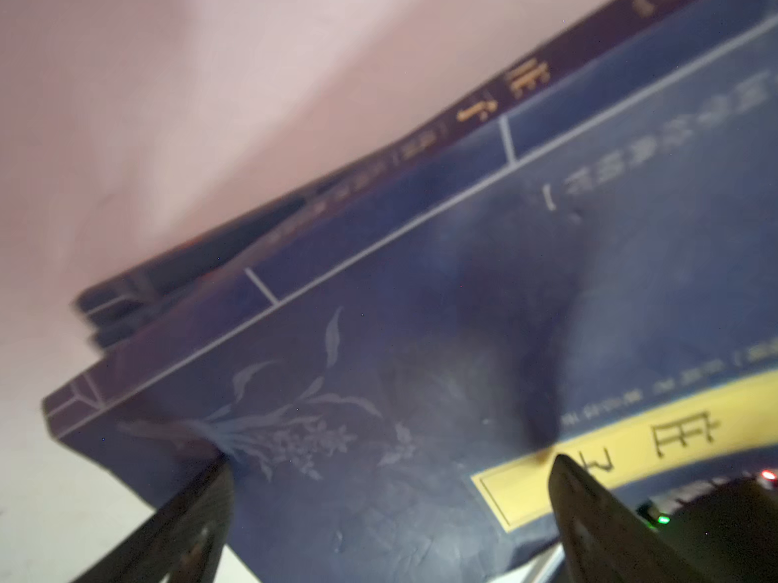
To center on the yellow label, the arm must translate right.
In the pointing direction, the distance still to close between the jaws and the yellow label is 1 cm.
